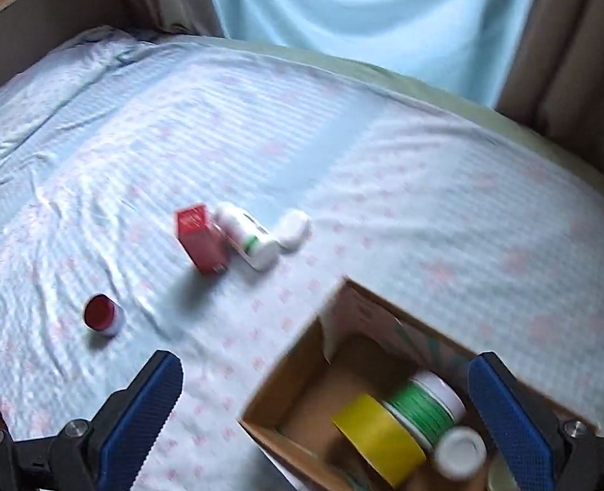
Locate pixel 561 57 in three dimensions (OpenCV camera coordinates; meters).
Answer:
(0.470, -0.357, 0.419)

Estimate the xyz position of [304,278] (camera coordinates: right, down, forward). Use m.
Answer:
(0.003, 0.040, 0.416)

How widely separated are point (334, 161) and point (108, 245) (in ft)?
1.239

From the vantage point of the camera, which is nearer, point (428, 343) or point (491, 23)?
point (428, 343)

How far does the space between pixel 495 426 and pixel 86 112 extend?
99.0 cm

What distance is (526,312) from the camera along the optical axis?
0.348 m

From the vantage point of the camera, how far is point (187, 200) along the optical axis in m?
0.507

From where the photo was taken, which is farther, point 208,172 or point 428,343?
point 208,172

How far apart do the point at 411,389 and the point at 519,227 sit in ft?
0.961

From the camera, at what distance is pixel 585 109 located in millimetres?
448

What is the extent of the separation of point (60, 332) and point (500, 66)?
104.6cm

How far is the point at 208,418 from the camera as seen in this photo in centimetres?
33.6

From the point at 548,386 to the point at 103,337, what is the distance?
1.861 ft

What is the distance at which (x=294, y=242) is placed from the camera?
43.6cm

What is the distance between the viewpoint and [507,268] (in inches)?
15.07

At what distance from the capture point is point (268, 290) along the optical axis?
0.414 m

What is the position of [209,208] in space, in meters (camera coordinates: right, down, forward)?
(-0.138, -0.056, 0.494)

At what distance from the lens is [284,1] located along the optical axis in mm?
850

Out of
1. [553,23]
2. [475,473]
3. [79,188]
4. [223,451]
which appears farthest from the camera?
[79,188]

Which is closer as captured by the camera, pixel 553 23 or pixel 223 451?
pixel 223 451

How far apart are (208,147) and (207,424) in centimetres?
44.1

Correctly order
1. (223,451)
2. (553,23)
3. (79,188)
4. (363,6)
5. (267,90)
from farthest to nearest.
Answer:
1. (363,6)
2. (267,90)
3. (79,188)
4. (553,23)
5. (223,451)

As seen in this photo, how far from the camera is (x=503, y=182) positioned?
45.8 cm
